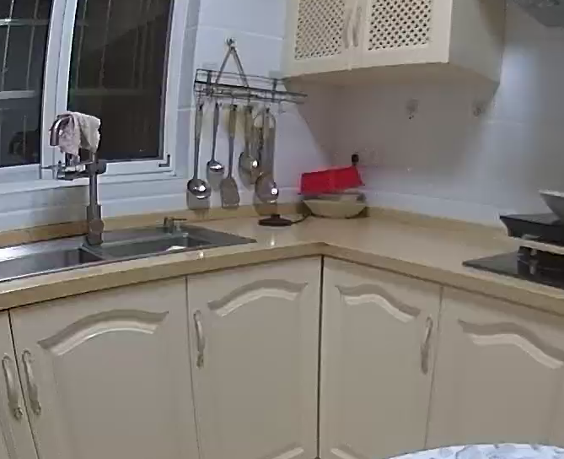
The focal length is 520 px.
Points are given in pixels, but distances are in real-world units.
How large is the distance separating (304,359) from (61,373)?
603 millimetres

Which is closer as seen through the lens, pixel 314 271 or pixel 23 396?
pixel 23 396

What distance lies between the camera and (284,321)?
4.160 feet

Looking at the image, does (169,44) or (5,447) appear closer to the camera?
(5,447)

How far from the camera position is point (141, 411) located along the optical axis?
1.104 m

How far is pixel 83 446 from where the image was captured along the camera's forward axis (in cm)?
104.3

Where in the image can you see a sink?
[84,255]

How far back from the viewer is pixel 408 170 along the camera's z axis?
209.5 centimetres

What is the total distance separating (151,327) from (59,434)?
0.315 meters

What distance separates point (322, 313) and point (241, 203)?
609 mm

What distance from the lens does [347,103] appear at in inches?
78.42

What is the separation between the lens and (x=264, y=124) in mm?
1874

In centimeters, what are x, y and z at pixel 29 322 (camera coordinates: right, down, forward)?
(-51.7, 16.3, 97.1)

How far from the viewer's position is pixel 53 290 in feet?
3.224

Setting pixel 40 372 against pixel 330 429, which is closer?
pixel 40 372

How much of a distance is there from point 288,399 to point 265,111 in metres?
1.029

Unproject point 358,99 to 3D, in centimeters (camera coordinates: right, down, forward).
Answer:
(28.0, -50.5, 200.5)

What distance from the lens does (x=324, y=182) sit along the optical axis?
1923 mm
